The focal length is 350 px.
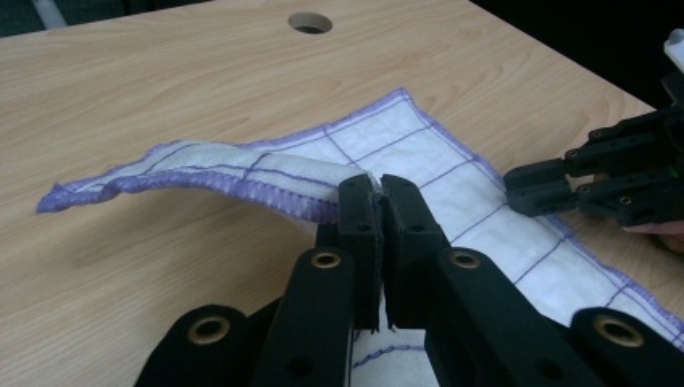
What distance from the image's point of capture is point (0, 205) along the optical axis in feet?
0.677

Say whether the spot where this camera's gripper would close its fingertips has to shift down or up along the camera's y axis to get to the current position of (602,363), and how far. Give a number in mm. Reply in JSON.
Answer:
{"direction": "down", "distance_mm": 18}

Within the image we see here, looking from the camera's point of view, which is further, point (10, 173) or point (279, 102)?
point (279, 102)

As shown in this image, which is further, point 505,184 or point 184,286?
point 505,184

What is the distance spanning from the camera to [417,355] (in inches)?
7.32

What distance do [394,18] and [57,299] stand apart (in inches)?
16.56

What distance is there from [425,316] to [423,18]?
1.445 ft

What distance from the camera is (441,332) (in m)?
0.073

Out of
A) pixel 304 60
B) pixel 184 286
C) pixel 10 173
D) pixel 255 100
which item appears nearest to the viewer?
pixel 184 286

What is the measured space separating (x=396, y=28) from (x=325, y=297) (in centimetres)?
41.4

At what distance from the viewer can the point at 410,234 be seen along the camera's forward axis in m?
0.078

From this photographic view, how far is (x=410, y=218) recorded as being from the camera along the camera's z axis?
0.085 metres

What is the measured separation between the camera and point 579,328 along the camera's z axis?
57mm

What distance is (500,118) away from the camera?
331mm

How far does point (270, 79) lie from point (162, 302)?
0.210 m

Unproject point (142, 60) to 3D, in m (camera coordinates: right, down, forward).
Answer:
(-0.177, -0.118, 0.308)

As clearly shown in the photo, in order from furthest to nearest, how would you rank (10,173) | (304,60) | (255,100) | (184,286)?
1. (304,60)
2. (255,100)
3. (10,173)
4. (184,286)

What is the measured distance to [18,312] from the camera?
17.4 cm

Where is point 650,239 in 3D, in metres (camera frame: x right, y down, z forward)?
(0.235, 0.035, 0.264)

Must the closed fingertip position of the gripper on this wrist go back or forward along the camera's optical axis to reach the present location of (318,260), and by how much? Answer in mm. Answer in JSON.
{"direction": "back", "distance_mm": 39}

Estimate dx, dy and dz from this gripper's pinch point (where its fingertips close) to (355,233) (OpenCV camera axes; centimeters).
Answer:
(-0.6, 0.1, -3.3)

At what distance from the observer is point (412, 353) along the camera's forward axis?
0.611 feet

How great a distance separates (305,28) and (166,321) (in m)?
0.351

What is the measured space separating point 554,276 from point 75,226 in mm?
300

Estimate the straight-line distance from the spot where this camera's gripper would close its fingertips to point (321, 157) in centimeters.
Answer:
15.9

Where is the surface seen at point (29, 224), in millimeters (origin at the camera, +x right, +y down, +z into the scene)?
(-181, 18, 201)
